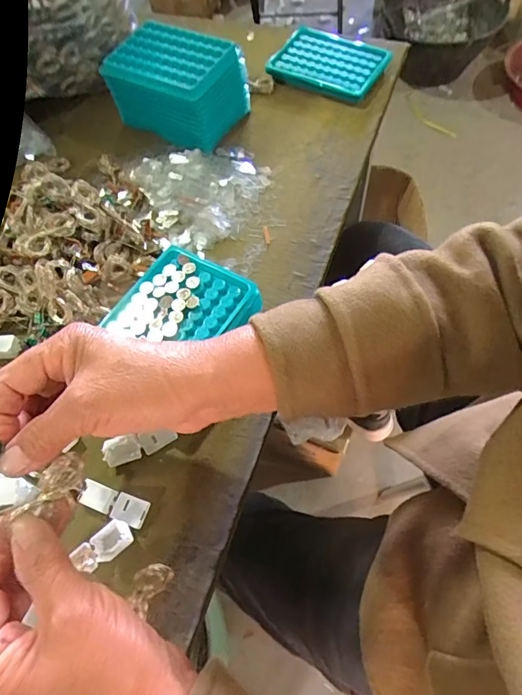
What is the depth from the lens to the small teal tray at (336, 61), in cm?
56.0
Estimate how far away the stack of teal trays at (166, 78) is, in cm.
49.8
